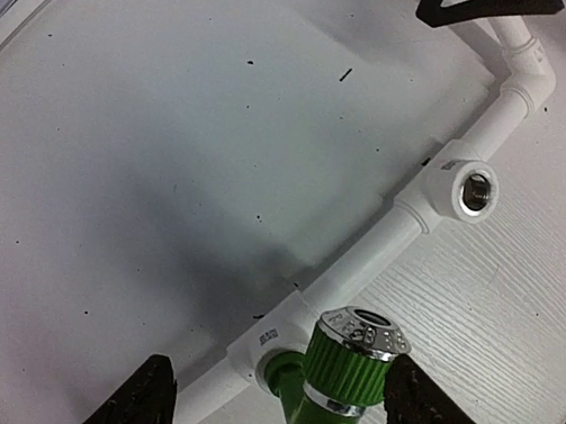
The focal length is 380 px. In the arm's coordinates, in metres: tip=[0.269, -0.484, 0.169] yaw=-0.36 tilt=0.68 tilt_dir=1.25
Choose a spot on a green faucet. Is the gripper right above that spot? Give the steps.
Green faucet: pixel (324, 387)
Where the gripper would land: (293, 315)
Gap right in the picture ≈ 0.013 m
Gap up in the picture ≈ -0.018 m
Picture right, in the arm's axes = (cos(yaw), sin(yaw)) = (cos(-0.36), sin(-0.36)) = (0.936, -0.352)
Picture up, in the arm's axes = (-sin(yaw), cos(yaw)) = (0.352, 0.936)
Move = gap right × picture right + gap up × picture up = 0.013 × (0.936, -0.352) + (-0.018) × (0.352, 0.936) = (0.006, -0.021) m
Goal = tip + move = (0.269, -0.484) + (0.006, -0.021) = (0.275, -0.505) m
Length of the move = √(0.006² + (-0.021)²) = 0.022 m
Lined up (within 0.02 m)? 0.022 ≥ 0.02, so no
